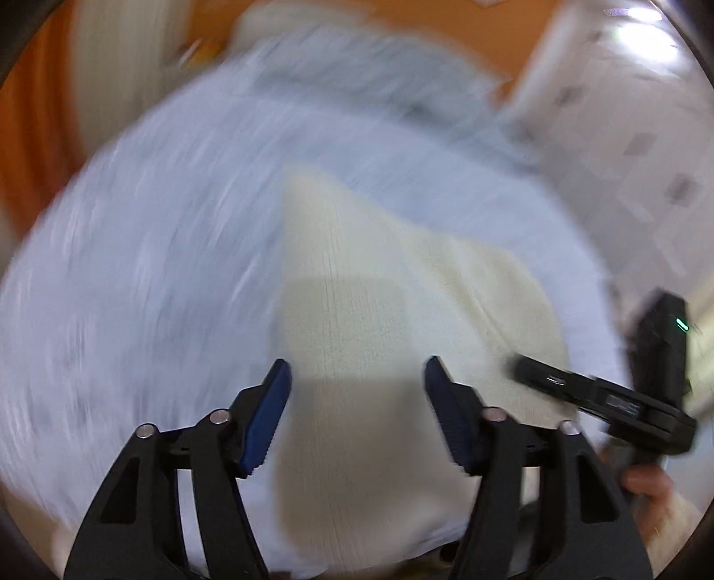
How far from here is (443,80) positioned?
118.6cm

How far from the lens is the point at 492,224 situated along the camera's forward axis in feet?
2.003

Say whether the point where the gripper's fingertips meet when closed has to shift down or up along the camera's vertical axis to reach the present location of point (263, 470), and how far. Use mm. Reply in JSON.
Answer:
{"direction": "down", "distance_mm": 128}

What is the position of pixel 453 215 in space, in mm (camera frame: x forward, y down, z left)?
(559, -165, -213)

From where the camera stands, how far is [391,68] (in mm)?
1053

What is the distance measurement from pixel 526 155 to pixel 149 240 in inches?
61.33

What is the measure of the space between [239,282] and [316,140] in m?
0.439

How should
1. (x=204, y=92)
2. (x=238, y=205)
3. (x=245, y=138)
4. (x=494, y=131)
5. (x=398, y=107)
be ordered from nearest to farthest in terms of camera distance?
1. (x=238, y=205)
2. (x=245, y=138)
3. (x=204, y=92)
4. (x=398, y=107)
5. (x=494, y=131)

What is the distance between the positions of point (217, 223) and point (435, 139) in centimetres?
86.2

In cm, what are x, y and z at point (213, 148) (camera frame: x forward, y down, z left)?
(44.7, -28.8, 28.7)

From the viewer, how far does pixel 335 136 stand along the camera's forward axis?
61.7cm

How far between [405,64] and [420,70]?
3.69 inches

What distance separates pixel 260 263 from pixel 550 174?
2.332 metres

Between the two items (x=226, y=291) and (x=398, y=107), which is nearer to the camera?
(x=226, y=291)

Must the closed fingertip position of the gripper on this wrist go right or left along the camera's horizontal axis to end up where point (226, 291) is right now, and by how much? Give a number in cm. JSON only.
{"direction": "left", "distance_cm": 14.8}

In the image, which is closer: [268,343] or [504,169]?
[268,343]

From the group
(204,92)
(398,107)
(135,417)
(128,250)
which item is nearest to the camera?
(135,417)

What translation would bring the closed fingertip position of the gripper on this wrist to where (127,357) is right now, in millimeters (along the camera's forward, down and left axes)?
(75, 34, 237)

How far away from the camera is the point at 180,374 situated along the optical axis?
8.73 inches

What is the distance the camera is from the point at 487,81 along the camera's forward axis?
1.414 m

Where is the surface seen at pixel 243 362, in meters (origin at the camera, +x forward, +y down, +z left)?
(0.254, 0.071, 0.113)

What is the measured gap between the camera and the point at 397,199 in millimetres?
516

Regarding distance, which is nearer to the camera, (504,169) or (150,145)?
(150,145)

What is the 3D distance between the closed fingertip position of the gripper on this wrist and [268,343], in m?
0.172

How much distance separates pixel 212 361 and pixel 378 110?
40.41 inches

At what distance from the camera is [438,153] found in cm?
78.6

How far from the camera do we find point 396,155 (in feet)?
2.141
